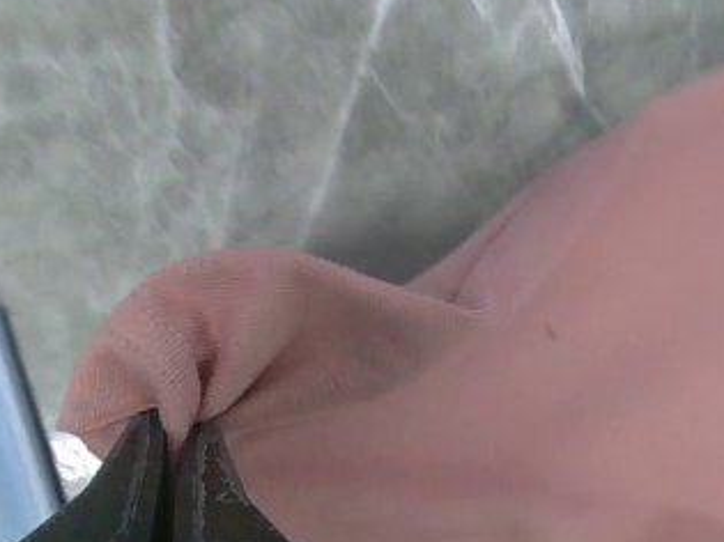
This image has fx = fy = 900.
Identify whichever of point column 656, row 81 and point column 472, row 313 lies farther from the camera. -> point column 656, row 81
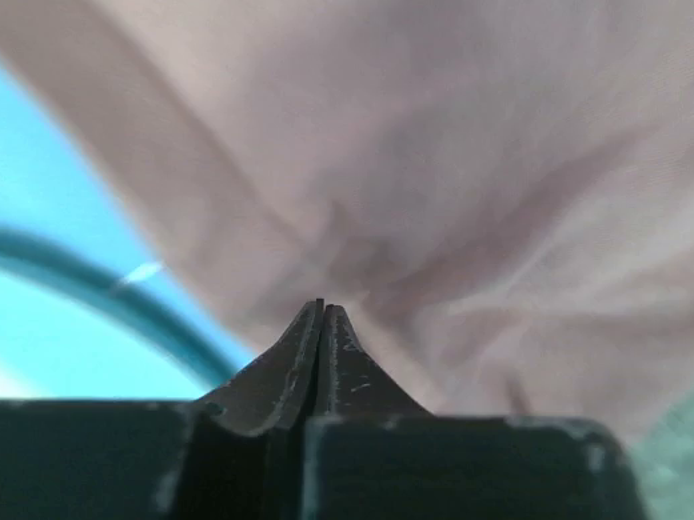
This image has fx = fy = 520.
Identify whichever of point column 70, row 482 and point column 188, row 56 lies farther from the camera. -> point column 188, row 56
